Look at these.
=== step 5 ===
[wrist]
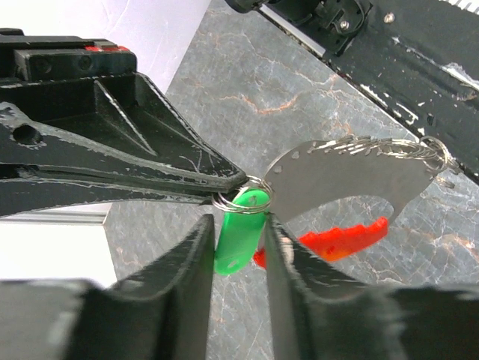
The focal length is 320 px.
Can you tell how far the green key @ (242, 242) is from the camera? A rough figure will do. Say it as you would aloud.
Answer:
one hundred forty millimetres
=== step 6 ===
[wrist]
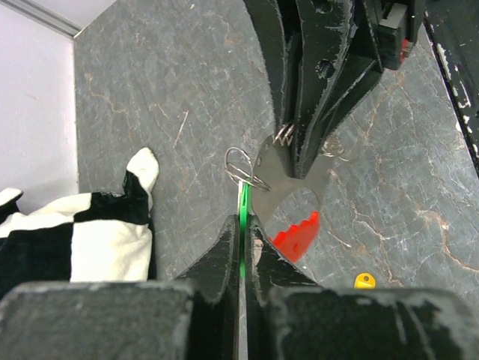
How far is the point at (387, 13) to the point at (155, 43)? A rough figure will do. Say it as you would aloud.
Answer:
five hundred eighty-four millimetres
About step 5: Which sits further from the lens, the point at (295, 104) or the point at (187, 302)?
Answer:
the point at (295, 104)
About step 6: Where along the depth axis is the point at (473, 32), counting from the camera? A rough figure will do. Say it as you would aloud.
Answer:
three hundred forty-five millimetres
